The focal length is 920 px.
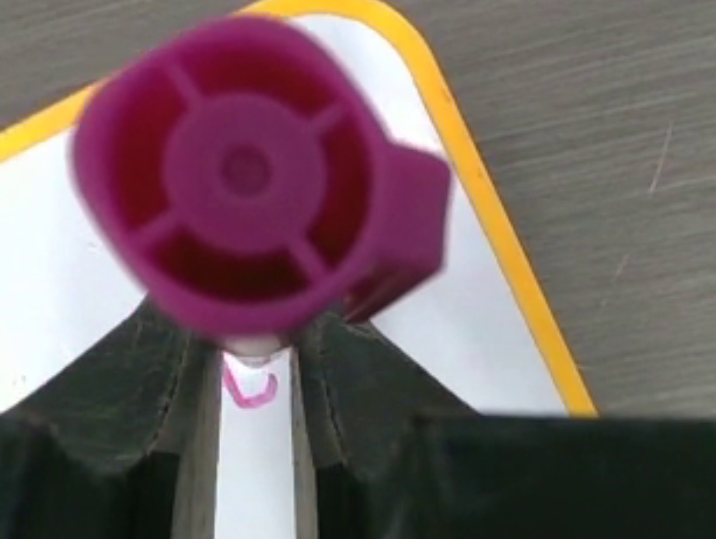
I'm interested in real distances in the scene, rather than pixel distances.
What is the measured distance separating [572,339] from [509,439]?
1.004 feet

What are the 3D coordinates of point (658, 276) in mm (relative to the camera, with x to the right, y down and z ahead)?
(105, 2, 333)

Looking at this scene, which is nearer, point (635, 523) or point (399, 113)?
point (635, 523)

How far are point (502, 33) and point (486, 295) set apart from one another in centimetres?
19.5

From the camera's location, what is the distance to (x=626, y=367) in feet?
1.081

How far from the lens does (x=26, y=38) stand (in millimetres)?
390

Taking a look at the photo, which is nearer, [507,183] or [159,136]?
[159,136]

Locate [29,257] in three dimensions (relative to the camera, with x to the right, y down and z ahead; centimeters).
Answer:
(-7.0, -0.2, 19.0)

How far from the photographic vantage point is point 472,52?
357 mm

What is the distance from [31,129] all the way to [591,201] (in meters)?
0.220

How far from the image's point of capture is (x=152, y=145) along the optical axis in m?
0.066

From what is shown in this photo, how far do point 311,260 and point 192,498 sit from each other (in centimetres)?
2.6

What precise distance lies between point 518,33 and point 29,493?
340 millimetres

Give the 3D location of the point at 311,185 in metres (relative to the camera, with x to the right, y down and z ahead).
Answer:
(-0.004, -0.006, 0.068)

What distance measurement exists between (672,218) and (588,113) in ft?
0.159

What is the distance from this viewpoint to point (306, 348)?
0.103m

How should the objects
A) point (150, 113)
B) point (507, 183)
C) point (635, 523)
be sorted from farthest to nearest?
point (507, 183) > point (150, 113) > point (635, 523)

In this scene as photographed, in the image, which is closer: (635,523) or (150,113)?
(635,523)

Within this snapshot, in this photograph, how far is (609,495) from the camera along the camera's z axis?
0.115ft

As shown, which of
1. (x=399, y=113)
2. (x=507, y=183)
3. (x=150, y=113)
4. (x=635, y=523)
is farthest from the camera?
(x=507, y=183)

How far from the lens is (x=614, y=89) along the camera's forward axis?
345mm

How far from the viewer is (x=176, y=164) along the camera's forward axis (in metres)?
0.066

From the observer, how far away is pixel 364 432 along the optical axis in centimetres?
7.9
